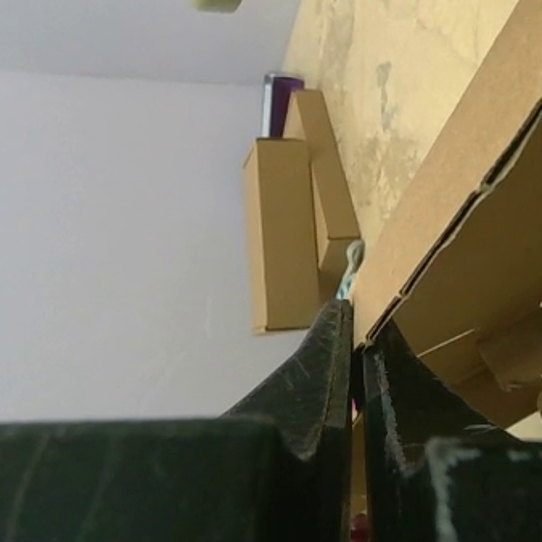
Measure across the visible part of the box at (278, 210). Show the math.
Real size: about 17.7 cm
Edges: (274, 141), (287, 329)
Apparent size = sqrt((287 - 274)^2 + (329 - 141)^2) = 188 px
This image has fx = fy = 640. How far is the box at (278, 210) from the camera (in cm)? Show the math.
Depth = focal length * real size / apparent size = 640 * 17.7 / 188 = 60.3 cm
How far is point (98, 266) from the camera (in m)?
0.768
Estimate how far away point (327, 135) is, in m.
0.639
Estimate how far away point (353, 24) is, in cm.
57.5
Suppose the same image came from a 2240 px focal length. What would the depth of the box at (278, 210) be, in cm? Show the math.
Depth = focal length * real size / apparent size = 2240 * 17.7 / 188 = 210.9 cm
